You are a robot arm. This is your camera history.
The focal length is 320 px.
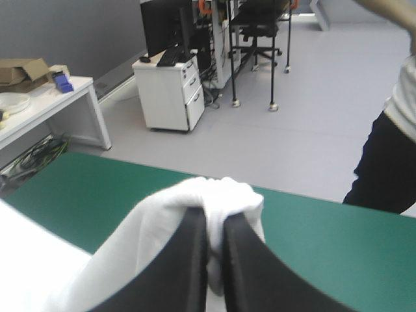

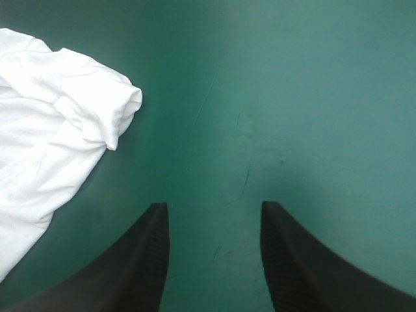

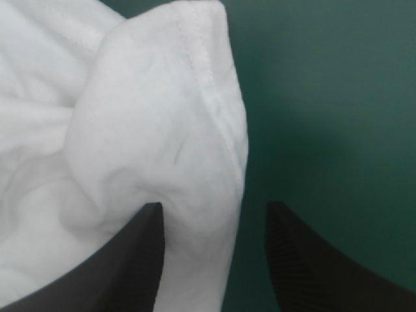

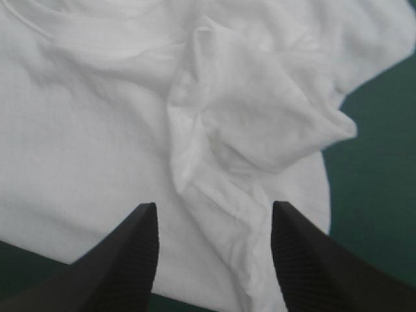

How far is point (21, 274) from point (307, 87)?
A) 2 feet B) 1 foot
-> B)
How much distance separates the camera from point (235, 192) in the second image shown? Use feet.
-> 1 foot
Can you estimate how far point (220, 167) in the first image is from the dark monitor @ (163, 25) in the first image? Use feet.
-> 3 feet
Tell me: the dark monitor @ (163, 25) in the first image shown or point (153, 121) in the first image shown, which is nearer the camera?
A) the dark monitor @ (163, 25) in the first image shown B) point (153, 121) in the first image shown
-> A)
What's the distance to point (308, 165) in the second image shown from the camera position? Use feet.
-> 1 foot
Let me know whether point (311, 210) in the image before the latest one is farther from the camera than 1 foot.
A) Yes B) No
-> B)
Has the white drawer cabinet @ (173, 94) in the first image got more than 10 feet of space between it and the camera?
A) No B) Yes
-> A)
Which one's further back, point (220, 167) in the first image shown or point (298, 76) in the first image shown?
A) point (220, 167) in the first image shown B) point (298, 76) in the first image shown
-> B)
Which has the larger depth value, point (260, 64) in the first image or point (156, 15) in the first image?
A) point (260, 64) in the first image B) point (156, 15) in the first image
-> A)
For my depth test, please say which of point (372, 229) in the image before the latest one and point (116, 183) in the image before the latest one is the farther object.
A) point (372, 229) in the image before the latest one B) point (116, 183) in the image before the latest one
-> A)
